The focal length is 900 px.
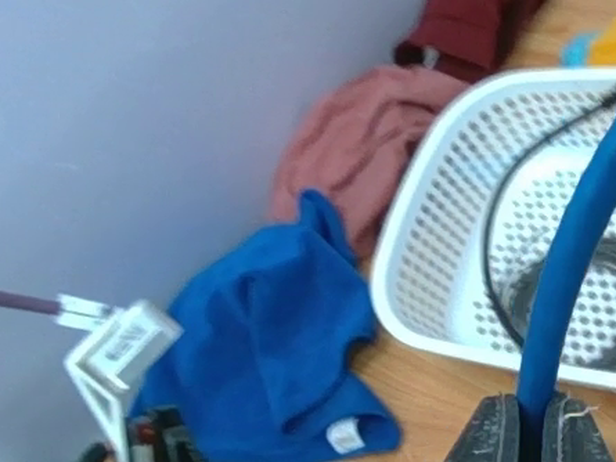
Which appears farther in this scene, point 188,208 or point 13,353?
point 188,208

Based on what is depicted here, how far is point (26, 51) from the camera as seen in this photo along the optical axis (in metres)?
0.787

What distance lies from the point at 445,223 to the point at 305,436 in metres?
0.203

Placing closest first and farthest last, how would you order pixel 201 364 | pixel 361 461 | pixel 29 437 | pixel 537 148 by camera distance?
pixel 361 461 → pixel 537 148 → pixel 201 364 → pixel 29 437

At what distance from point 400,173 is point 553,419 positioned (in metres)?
0.687

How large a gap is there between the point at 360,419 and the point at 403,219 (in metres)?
0.159

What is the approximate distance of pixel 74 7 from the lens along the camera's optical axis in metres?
0.799

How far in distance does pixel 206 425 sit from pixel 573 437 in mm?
692

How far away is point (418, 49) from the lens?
3.044 ft

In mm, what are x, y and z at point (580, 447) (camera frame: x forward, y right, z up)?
(108, 34, -28)

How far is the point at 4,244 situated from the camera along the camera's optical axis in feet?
2.683

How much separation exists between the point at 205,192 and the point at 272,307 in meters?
0.175

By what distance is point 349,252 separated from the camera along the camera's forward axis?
2.650ft

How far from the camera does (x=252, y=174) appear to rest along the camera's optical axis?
3.068 ft

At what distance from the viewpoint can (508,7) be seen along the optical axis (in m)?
0.917

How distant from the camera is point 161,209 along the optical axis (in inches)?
34.98

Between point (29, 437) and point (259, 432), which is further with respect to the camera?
point (29, 437)

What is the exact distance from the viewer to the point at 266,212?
3.130ft

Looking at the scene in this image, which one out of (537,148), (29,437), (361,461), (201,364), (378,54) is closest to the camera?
(361,461)

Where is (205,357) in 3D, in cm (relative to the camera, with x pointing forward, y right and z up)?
(81.1, -8.4, -11.1)

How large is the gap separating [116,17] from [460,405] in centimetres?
43.5

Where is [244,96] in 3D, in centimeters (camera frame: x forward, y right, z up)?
(90.5, -5.4, 12.7)

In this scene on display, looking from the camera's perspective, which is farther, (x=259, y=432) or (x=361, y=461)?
(x=259, y=432)
